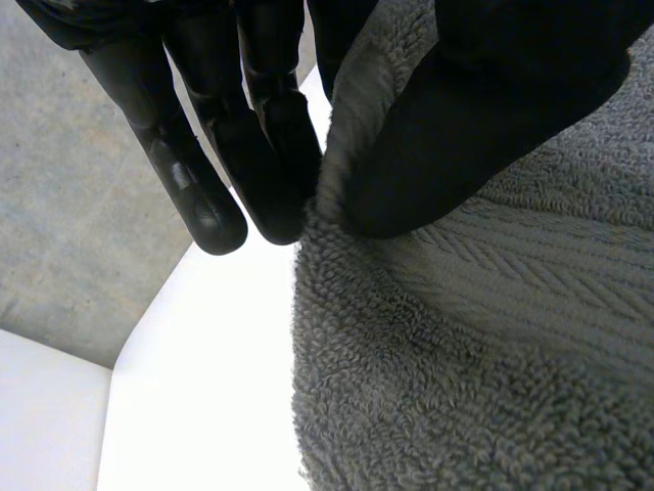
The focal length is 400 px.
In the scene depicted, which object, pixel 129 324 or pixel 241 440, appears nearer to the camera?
pixel 241 440

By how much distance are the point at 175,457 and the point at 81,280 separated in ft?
1.048

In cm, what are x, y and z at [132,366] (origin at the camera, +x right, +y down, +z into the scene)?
(-22.7, 13.7, 46.3)

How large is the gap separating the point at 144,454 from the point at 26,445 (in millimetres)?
131

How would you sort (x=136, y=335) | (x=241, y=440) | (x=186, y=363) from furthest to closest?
(x=136, y=335), (x=186, y=363), (x=241, y=440)

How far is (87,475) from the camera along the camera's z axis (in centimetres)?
36.7

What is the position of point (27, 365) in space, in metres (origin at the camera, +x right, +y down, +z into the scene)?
(-0.337, 0.131, 0.445)

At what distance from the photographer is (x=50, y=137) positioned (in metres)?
0.451

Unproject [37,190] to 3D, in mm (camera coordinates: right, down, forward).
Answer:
(-337, -67, 460)

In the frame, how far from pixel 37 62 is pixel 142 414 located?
1.269 ft

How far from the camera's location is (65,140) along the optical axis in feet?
1.502

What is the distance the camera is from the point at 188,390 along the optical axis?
32.1 cm

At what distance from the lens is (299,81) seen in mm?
543

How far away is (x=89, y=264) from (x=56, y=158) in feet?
0.435

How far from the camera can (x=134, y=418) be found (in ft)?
1.236

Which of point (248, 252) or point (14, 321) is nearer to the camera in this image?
point (248, 252)

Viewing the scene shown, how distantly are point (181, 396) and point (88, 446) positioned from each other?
15.8 centimetres

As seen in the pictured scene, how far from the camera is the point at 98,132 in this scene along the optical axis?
0.469 meters

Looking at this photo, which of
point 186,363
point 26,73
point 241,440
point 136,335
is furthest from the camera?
point 136,335

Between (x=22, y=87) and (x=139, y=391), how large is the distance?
0.349 metres

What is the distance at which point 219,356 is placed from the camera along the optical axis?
1.025 feet

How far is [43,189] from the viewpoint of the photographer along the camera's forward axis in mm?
462

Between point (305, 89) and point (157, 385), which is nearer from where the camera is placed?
point (157, 385)
